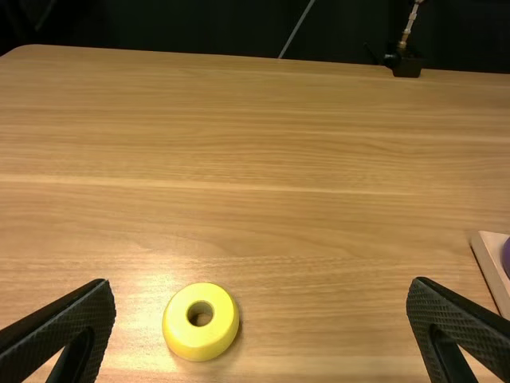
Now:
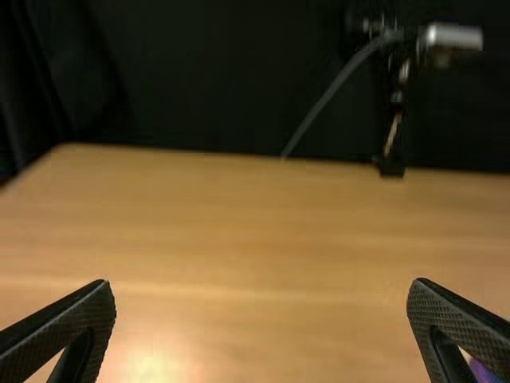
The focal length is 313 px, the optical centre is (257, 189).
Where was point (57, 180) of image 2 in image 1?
[17, 80]
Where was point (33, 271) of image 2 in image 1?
out of view
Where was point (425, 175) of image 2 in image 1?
[445, 72]
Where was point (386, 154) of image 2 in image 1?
[402, 46]
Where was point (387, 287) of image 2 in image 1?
[402, 180]
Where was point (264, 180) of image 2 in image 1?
[259, 78]
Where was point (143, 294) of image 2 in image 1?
[117, 189]
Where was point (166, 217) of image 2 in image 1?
[146, 114]
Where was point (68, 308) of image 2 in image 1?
on the gripper
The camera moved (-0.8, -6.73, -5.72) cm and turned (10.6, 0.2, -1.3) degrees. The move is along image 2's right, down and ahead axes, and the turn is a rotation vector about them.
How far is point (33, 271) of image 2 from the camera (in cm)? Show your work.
In image 1: out of view, so can't triangulate
Depth ~ 36.9 cm
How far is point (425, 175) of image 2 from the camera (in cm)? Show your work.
In image 1: (445, 72)
Lens distortion: small
With the camera's turn undone = (445, 72) rotated by (-10.6, -0.2, 1.3) degrees = (436, 139)
Parallax in y = 139 - 175 = -36 px
Pixels from centre = 139 - 189 = -50 px
Depth = (focal length * move down - pixels from centre * move ahead) / parallax = (313 * (-6.73) - (-50) * (-5.72)) / (-36) = (-2106.49 - 286) / (-36) = -2392.49 / (-36) = 66.5 cm
